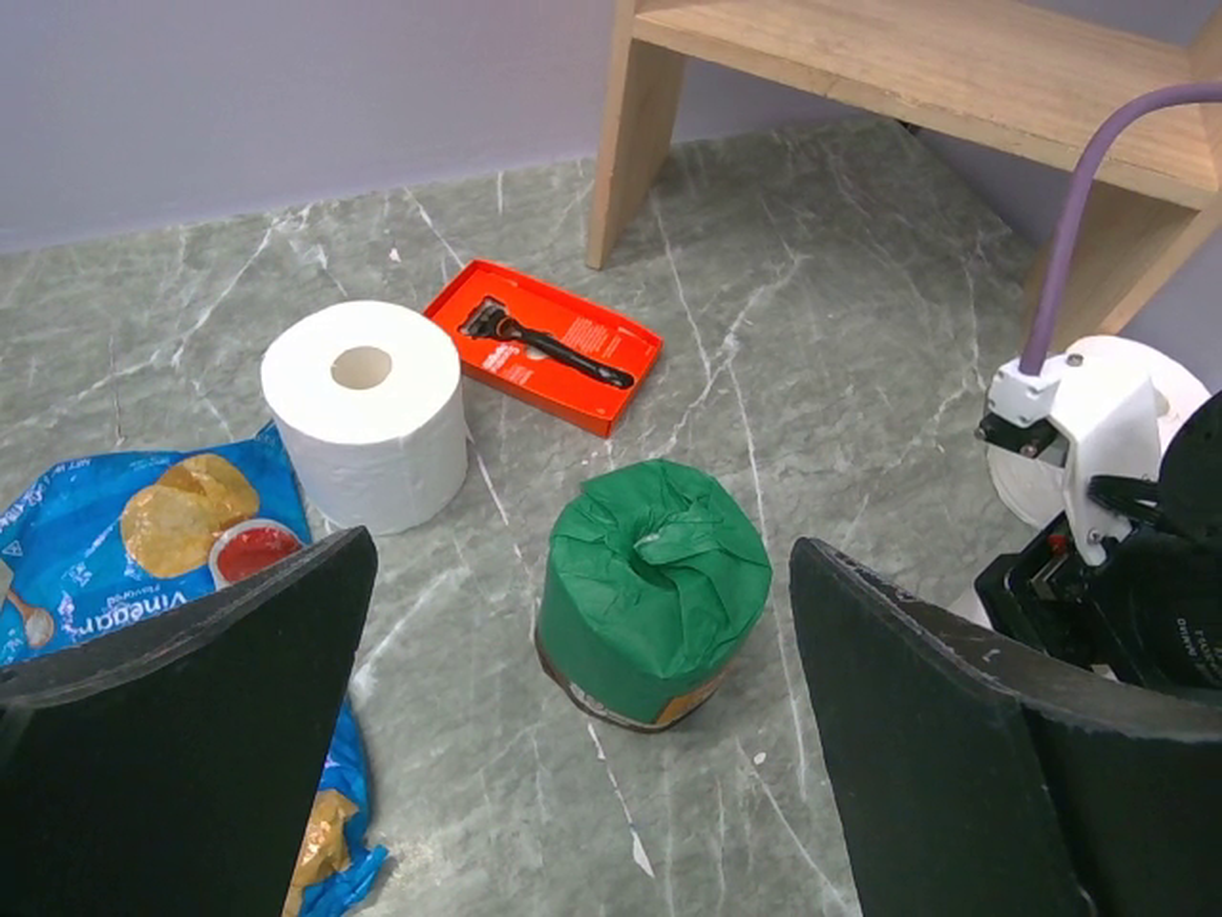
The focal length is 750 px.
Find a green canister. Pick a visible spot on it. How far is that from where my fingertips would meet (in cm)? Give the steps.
Where the fingertips would meet: at (578, 552), depth ≈ 14.9 cm
Green canister: at (659, 572), depth ≈ 36.9 cm
Ahead = object depth − fingertip depth = 36.9 − 14.9 = 22.0 cm
Right of the fingertips ≈ 3.1 cm
Down from the fingertips ≈ 3.6 cm
Distance = √(ahead² + right² + down²) = √(22.0² + 3.1² + 3.6²) = 22.5 cm
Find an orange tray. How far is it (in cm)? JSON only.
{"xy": [592, 329], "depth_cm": 59.3}
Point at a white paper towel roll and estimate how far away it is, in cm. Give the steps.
Pixel: (363, 381)
Edges: (332, 306), (422, 523)
Size in the image = √((422 − 332)² + (523 − 306)²) = 235 px
Actual size ≈ 14.5 cm
Distance from the camera = focal length × actual size ÷ size in the image = 750 × 14.5 ÷ 235 = 46.3 cm
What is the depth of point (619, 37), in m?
0.49
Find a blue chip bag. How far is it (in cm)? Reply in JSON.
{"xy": [107, 543], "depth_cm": 41.3}
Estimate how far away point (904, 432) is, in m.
0.58
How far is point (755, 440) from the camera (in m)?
0.56
